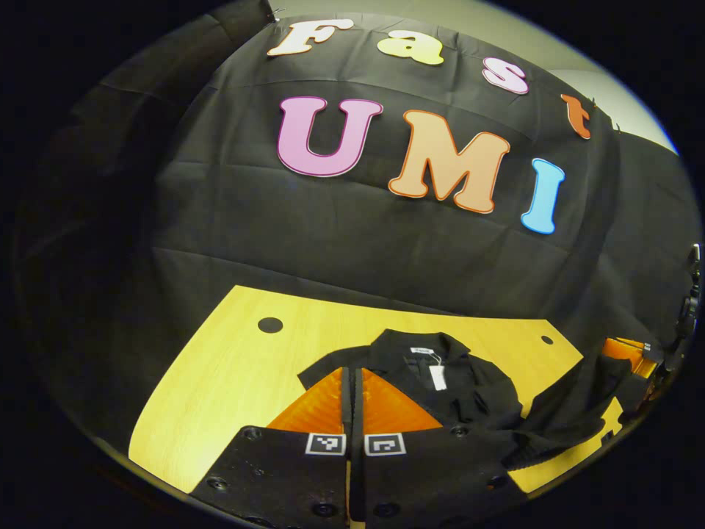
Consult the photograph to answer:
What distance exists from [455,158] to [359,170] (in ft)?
0.899

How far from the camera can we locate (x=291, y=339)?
410 millimetres

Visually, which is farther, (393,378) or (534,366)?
(534,366)

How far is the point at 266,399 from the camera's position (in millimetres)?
265

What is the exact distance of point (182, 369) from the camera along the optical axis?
26.1 cm

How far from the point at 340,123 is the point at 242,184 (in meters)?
0.345

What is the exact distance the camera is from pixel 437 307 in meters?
0.754

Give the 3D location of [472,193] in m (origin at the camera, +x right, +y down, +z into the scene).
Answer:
(0.345, -0.233, 0.582)

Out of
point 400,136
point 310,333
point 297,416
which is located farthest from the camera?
point 400,136

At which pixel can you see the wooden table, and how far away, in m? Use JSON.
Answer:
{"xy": [216, 382], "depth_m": 0.265}

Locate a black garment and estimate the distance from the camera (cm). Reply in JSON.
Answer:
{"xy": [465, 382], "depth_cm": 34.5}

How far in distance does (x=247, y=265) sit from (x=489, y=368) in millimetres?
738

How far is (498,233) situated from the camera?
24.80 inches

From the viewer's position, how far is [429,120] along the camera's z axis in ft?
1.660

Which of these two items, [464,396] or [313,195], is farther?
[313,195]

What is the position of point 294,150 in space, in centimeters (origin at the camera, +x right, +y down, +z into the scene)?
(-16.3, -36.4, 57.5)

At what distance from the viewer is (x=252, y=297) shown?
0.515 m

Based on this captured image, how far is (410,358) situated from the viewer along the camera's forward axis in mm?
390

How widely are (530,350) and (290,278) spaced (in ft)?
2.542
